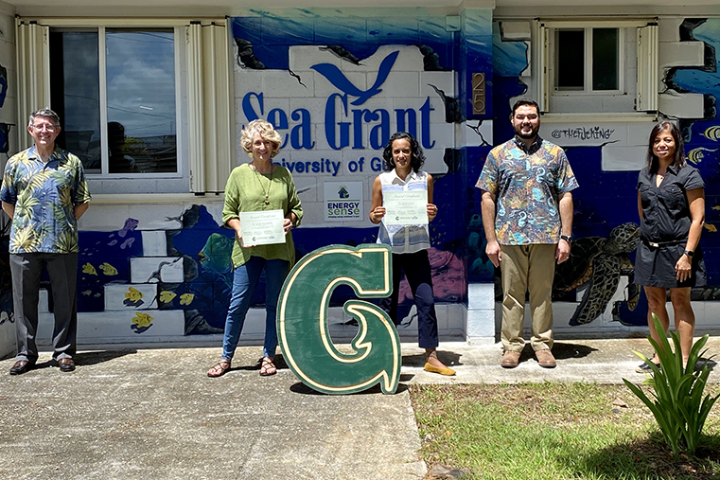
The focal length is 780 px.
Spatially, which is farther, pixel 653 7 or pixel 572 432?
pixel 653 7

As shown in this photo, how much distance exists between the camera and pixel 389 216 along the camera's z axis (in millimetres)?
5717

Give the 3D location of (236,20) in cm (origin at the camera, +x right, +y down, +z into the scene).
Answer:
(-111, -196, 693)

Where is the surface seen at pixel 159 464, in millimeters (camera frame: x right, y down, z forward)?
(-1080, 1207, 4169)

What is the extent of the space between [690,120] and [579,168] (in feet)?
3.63

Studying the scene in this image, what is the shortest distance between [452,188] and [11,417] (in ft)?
13.4

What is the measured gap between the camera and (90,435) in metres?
4.64

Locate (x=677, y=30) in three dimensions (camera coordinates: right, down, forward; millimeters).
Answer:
(2901, -1908, 7108)

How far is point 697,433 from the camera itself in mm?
4065

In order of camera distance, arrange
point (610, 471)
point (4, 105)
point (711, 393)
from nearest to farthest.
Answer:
point (610, 471) < point (711, 393) < point (4, 105)

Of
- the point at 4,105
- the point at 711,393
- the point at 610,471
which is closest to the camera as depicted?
the point at 610,471

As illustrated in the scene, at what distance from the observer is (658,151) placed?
18.2 feet

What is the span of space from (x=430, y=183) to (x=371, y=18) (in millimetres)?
1978

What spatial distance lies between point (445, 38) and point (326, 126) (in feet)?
4.38

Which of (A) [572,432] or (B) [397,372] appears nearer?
(A) [572,432]

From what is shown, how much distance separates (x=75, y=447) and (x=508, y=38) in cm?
493

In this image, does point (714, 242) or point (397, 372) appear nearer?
point (397, 372)

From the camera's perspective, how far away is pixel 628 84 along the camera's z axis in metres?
7.14

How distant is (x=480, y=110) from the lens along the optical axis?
678cm

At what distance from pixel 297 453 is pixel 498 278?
3291mm

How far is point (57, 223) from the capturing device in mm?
6088

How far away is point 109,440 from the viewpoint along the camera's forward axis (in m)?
4.55

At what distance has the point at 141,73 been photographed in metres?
7.06
